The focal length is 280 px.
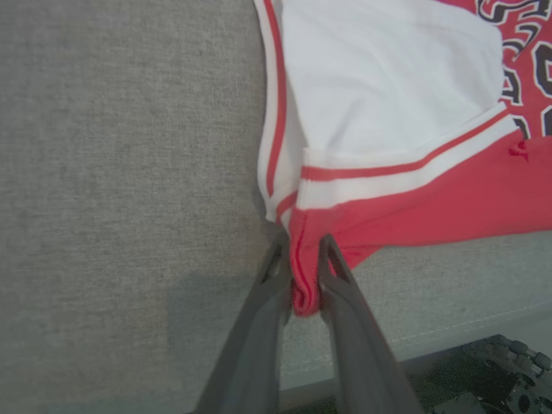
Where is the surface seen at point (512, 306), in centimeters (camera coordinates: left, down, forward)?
(-14.7, 6.2, 15.4)

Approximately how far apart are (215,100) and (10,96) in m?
0.073

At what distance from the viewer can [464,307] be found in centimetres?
14.7

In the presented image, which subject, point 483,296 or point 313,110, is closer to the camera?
point 313,110

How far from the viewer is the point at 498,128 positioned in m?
0.141

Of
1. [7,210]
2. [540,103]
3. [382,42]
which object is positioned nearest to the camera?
[7,210]

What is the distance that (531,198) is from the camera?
156 mm

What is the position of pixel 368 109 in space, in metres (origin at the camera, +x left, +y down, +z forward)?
(-0.040, -0.042, 0.121)

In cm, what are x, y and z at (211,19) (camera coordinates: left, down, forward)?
(2.9, -8.4, 13.2)

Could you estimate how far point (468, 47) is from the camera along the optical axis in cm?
14.0

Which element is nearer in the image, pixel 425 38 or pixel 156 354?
pixel 156 354

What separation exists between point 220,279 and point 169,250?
23 millimetres

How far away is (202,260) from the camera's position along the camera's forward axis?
0.389ft

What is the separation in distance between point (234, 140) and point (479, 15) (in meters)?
0.167

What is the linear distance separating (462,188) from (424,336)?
0.084 metres

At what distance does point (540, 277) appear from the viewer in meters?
0.160

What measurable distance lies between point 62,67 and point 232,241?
0.093 m

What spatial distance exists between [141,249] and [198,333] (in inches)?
1.59

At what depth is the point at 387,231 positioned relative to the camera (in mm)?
131

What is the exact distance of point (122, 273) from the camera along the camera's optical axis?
11.2 centimetres

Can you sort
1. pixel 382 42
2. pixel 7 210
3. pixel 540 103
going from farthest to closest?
pixel 540 103
pixel 382 42
pixel 7 210

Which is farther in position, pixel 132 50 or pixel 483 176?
pixel 483 176

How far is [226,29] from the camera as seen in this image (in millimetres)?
133
